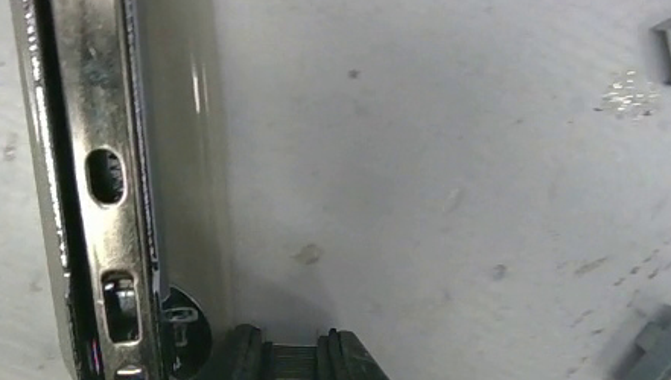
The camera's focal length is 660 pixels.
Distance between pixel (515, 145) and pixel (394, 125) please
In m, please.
~0.027 m
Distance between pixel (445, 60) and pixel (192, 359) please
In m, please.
~0.077 m
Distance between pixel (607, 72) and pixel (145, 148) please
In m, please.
~0.095 m
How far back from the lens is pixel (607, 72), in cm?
~14.2 cm
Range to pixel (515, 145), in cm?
~14.4 cm
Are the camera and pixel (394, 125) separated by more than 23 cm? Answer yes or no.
no
